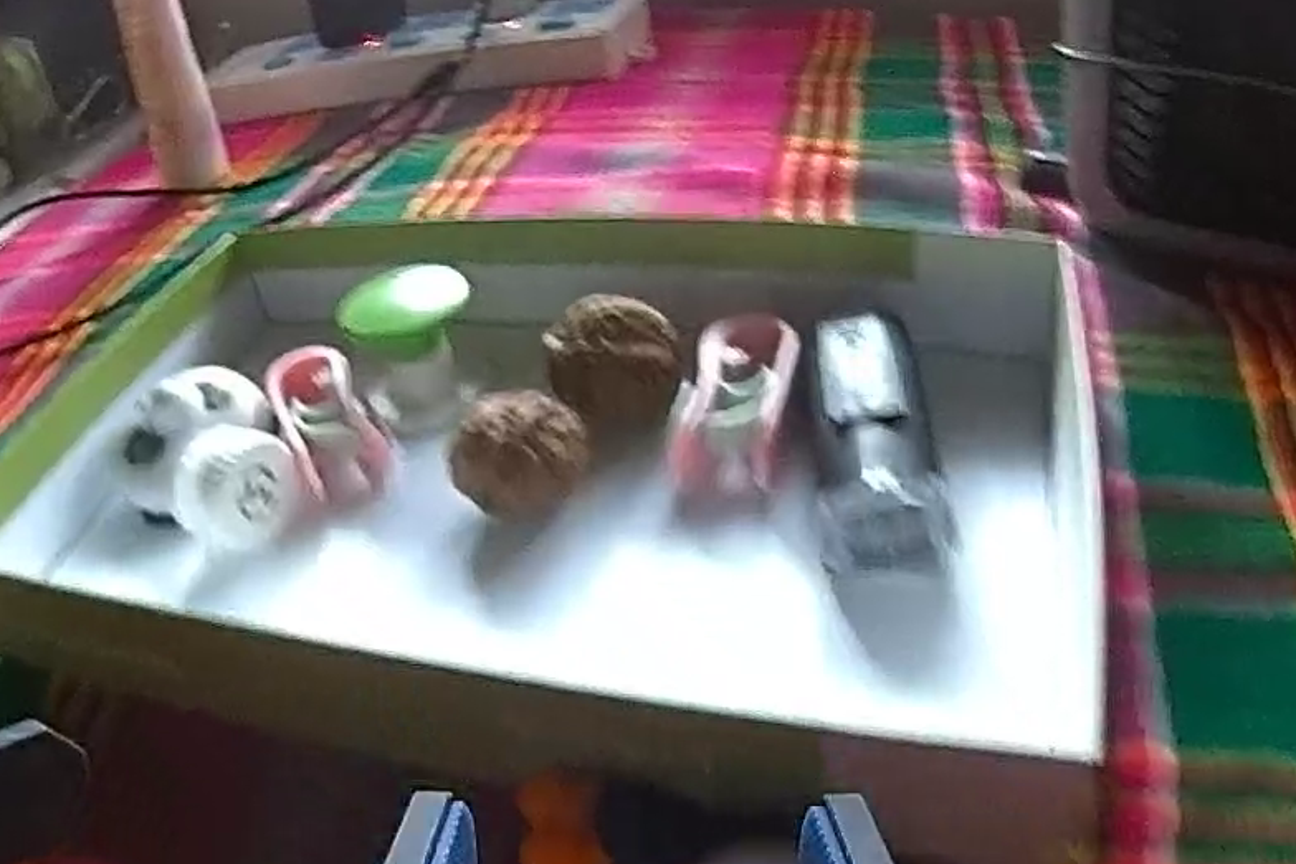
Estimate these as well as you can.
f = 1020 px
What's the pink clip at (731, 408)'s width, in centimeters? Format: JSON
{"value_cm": 2.2}
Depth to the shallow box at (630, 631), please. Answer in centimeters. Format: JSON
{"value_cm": 19.9}
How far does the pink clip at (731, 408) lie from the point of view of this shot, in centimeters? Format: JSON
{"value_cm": 21.9}
